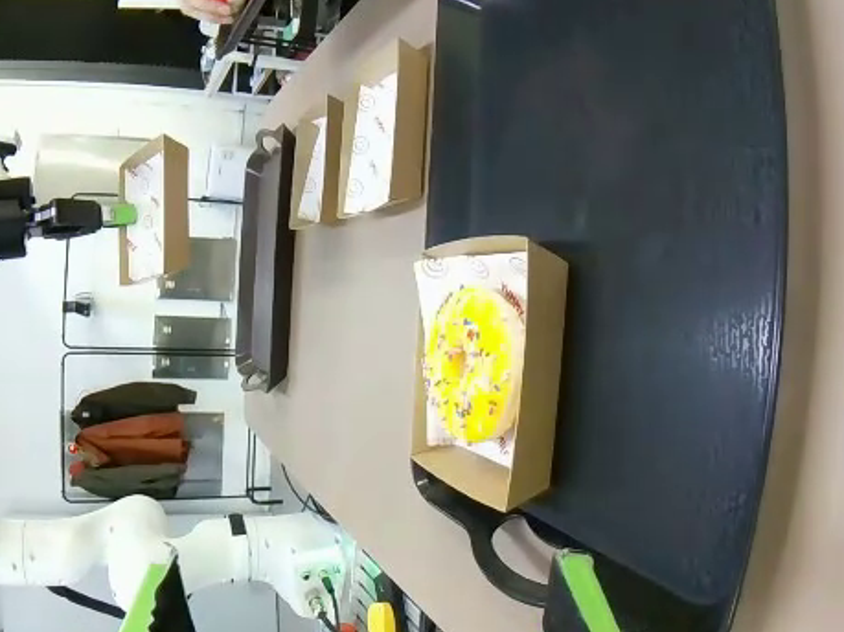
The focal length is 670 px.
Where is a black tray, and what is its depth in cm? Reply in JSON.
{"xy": [609, 125], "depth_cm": 30.8}
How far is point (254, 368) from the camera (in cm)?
113.0
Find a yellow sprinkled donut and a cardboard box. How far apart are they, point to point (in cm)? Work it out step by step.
Yellow sprinkled donut: at (473, 353), depth ≈ 37.8 cm
Cardboard box: at (499, 487), depth ≈ 36.9 cm
Gap across the image ≈ 7.7 cm
Depth gap = 37.8 − 36.9 = 0.9 cm
Total distance = √(gap across the image² + depth gap²) = √(7.7² + 0.9²) = 7.8 cm
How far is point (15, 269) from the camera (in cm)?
399.9
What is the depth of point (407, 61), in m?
0.511
